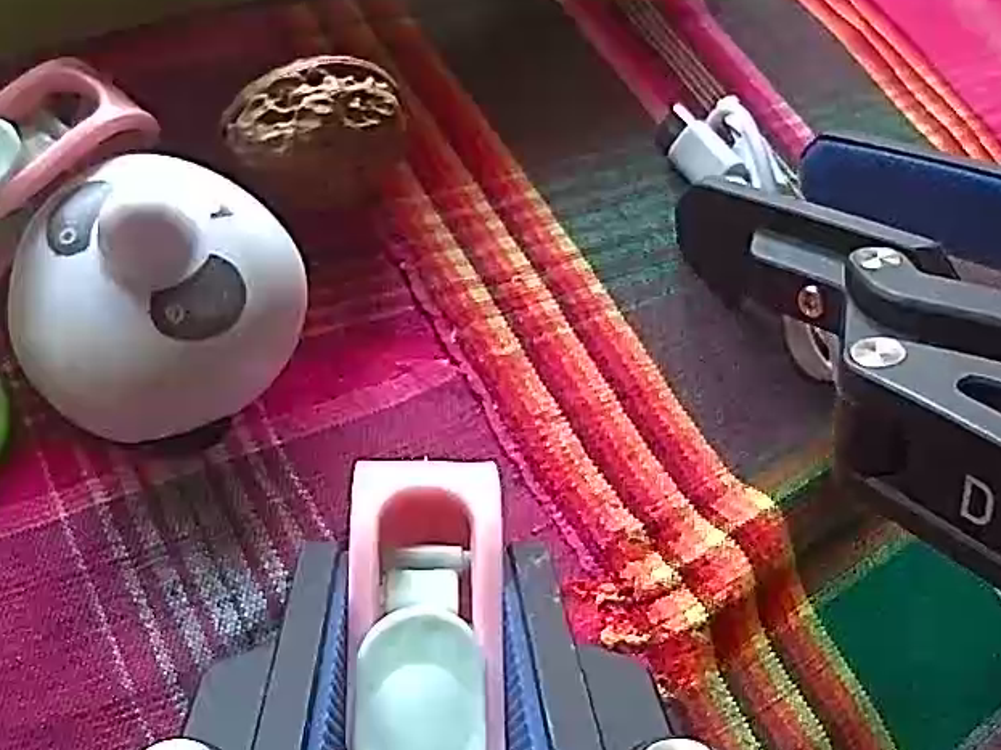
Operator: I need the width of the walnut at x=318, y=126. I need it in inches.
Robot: 1.1 in
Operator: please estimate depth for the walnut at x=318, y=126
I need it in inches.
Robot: 5.7 in
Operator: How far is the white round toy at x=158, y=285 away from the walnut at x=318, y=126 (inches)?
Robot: 1.4 in
